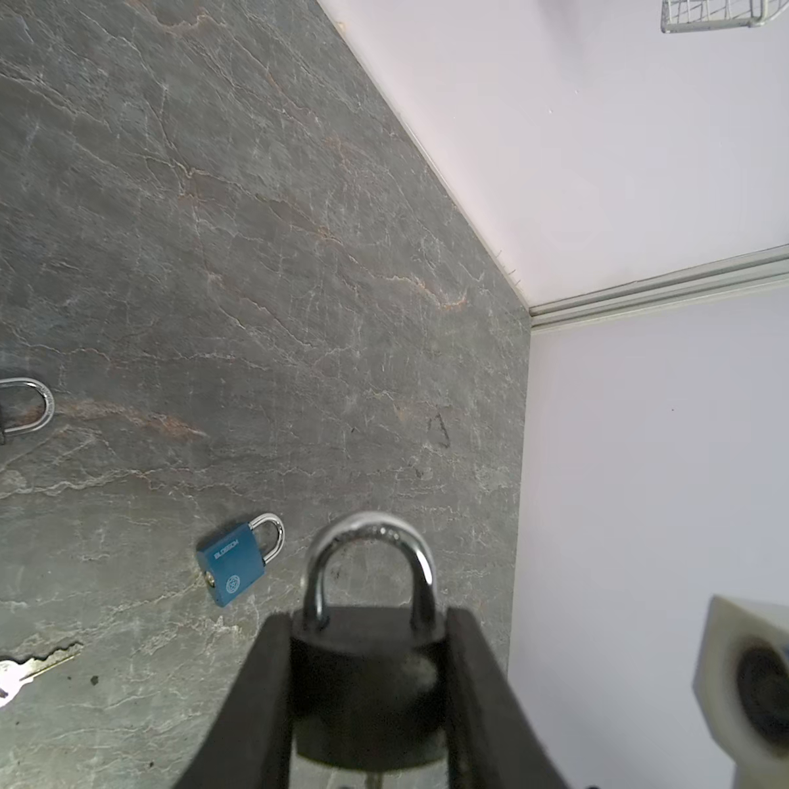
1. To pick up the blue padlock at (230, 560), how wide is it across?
About 0.036 metres, judging by the image.
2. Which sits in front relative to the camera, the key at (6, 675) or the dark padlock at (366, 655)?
The dark padlock is nearer the lens.
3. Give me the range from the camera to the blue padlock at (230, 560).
Maybe 0.283 metres.
